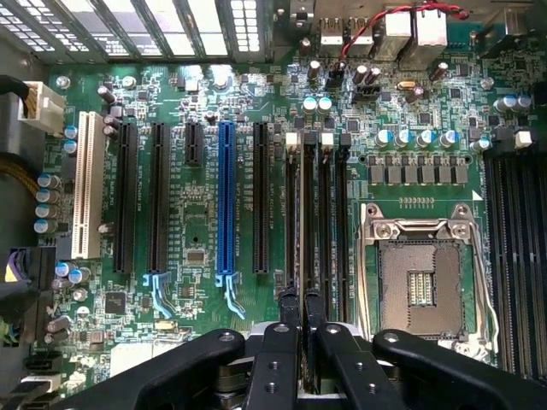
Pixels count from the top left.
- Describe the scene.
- A green computer motherboard sits inside a metal case, with a row of long expansion slots, memory slots and a metal-framed processor socket. A black gripper reaches in from the bottom edge, its jaws close together near the middle memory slots. Cables and ports are visible around the edges of the board.
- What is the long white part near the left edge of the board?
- It is a white expansion slot on the motherboard.
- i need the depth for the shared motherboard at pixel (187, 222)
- About 204 millimetres
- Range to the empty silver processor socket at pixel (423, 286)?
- About 199 millimetres
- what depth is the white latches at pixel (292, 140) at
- About 190 millimetres
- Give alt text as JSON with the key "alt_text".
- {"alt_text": "A black robotic gripper reaching over a green computer motherboard with expansion slots, memory slots and a processor socket"}
